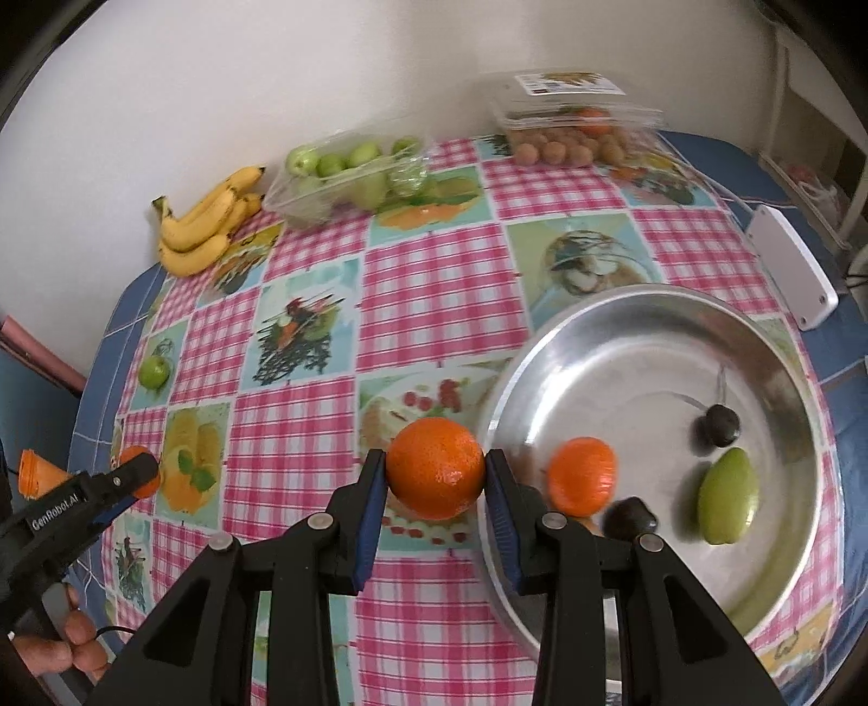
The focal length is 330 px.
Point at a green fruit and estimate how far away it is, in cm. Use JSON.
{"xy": [155, 369], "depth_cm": 28.4}
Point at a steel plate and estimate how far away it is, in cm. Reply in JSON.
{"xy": [628, 369], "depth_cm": 18.4}
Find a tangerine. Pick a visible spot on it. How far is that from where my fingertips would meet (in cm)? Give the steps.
Where the fingertips would meet: at (434, 465), depth ~ 12.9 cm
Tangerine: at (435, 464), depth ~ 10.4 cm
Forward = object depth - fingertip depth = 10.4 - 12.9 = -2.5 cm
Right of the fingertips ~ 0.0 cm
Down from the fingertips ~ -0.7 cm
Distance = sqrt(forward**2 + right**2 + down**2) = sqrt((-2.5)**2 + 0.0**2 + (-0.7)**2) = 2.6 cm
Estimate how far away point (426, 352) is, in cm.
22.8
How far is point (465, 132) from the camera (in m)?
0.35
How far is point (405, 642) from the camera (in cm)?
14.9
